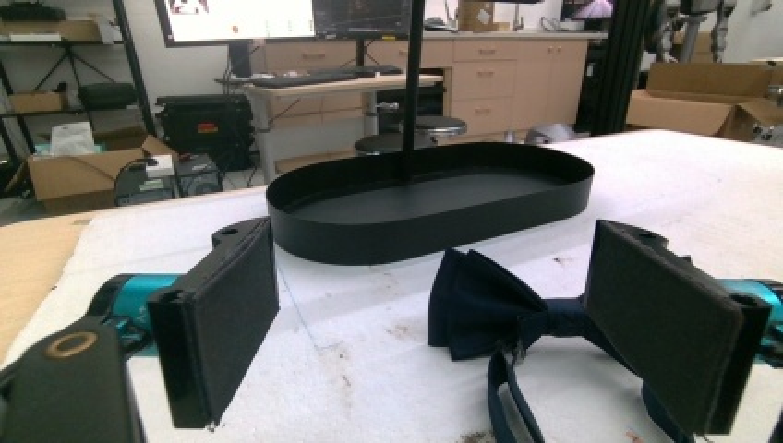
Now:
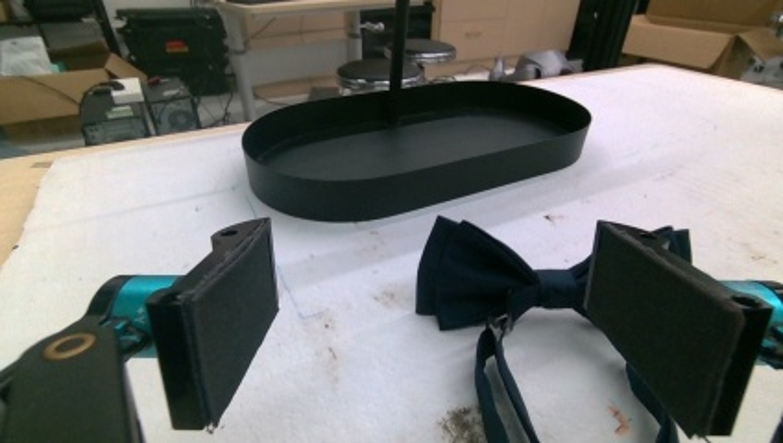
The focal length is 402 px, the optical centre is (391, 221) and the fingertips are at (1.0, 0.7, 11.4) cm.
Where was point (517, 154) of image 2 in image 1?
[524, 202]
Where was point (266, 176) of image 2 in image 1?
[287, 223]
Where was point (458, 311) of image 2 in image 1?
[470, 340]
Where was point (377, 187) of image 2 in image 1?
[391, 230]
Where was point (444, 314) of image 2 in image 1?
[456, 344]
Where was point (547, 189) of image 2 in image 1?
[555, 235]
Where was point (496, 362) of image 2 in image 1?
[509, 387]
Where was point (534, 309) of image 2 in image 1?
[545, 337]
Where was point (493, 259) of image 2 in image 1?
[502, 287]
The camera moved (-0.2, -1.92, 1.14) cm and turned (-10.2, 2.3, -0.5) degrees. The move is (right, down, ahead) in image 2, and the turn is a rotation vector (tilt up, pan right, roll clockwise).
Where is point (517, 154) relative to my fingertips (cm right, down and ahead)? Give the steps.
In image 1: (524, 202)
Lens distortion: small
Without the rotation = (524, 202) rotated by (10.2, -2.3, 0.5) degrees = (510, 131)
Shift in y = 131 - 154 = -23 px
Pixels from centre = 131 - 221 = -90 px
Depth = (focal length × move down - pixels from centre × move ahead) / shift = (402 × (-1.92) - (-90) × 1.14) / (-23) = (-771.84 - (-102.6)) / (-23) = -669.24 / (-23) = 29.1 cm
Right of the camera = (x - centre x) × depth / focal length = (517 - 391) × 29.1 / 402 = 9.1 cm
Down from the camera = (y - centre y) × depth / focal length = (154 - 221) × 29.1 / 402 = -4.9 cm
Offset = (right, down, depth) - fingertips = (9.1, -4.9, 29.1) - (1.0, 0.7, 11.4) = (8.1, -5.6, 17.7) cm
If I closed now, would that point be between the fingertips? no
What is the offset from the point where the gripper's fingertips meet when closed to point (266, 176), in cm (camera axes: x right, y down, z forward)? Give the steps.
In image 1: (287, 223)
Lens distortion: small
Without the rotation = (287, 223) rotated by (10.2, -2.3, 0.5) degrees = (268, 149)
Shift in y = 149 - 176 = -27 px
Pixels from centre = 149 - 221 = -72 px
Depth = (focal length × move down - pixels from centre × move ahead) / shift = (402 × (-1.92) - (-72) × 1.14) / (-27) = (-771.84 - (-82.08)) / (-27) = -689.76 / (-27) = 25.5 cm
Right of the camera = (x - centre x) × depth / focal length = (266 - 391) × 25.5 / 402 = -7.9 cm
Down from the camera = (y - centre y) × depth / focal length = (176 - 221) × 25.5 / 402 = -2.9 cm
Offset = (right, down, depth) - fingertips = (-7.9, -2.9, 25.5) - (1.0, 0.7, 11.4) = (-8.9, -3.6, 14.1) cm
If I closed now, would that point be between the fingertips? no
